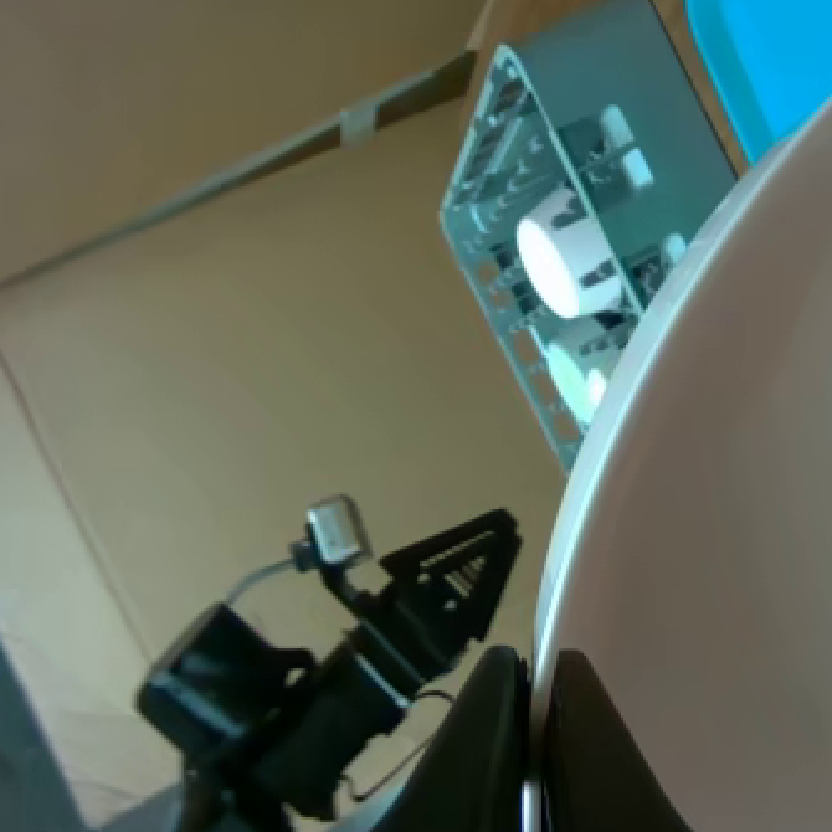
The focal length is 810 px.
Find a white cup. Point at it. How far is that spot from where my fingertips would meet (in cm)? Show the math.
Where the fingertips would meet: pixel (530, 692), depth: about 9.5 cm
White cup: pixel (565, 252), depth: about 66.9 cm
Ahead = object depth - fingertip depth = 66.9 - 9.5 = 57.4 cm
Right of the fingertips: about 2.8 cm
Down from the fingertips: about -15.4 cm
Total distance = sqrt(ahead^2 + right^2 + down^2) = sqrt(57.4^2 + 2.8^2 + (-15.4)^2) = 59.5 cm
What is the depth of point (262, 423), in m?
1.155
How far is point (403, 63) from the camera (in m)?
0.901
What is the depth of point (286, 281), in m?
1.164
